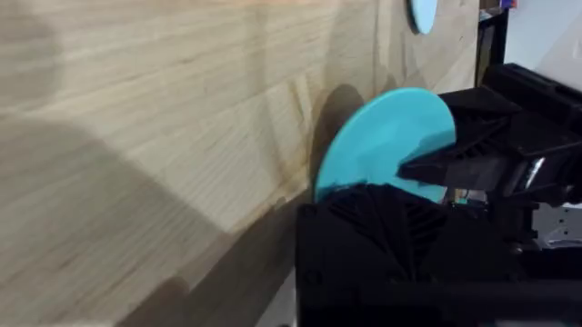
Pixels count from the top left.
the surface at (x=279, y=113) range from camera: 0.154 m
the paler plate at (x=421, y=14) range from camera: 0.336 m
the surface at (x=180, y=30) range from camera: 0.105 m
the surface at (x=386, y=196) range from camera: 0.165 m
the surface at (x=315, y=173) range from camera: 0.181 m
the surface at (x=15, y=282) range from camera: 0.074 m
